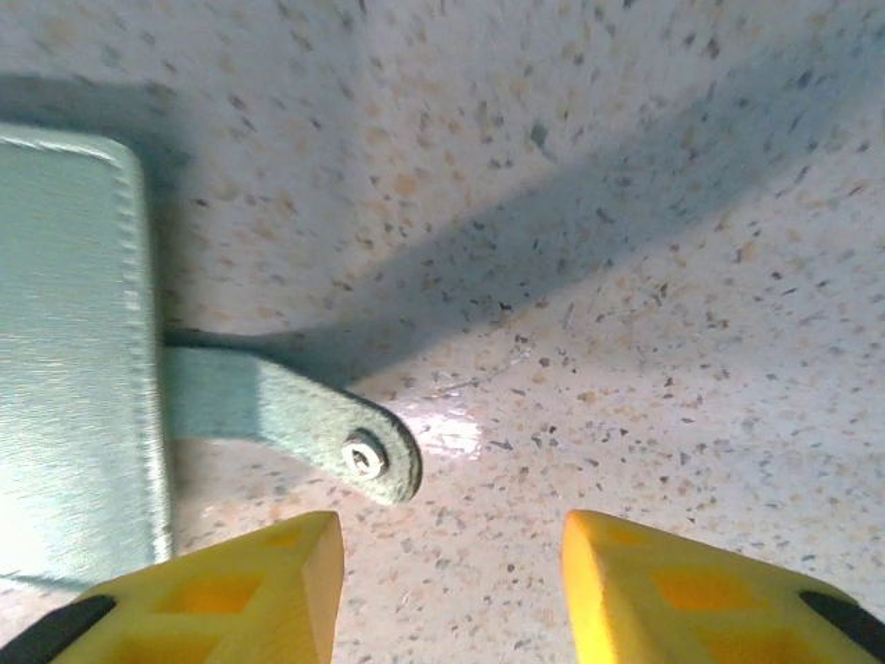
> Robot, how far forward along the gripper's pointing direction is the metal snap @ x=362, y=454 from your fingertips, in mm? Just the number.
29
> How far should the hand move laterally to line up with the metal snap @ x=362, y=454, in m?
left: 0.020
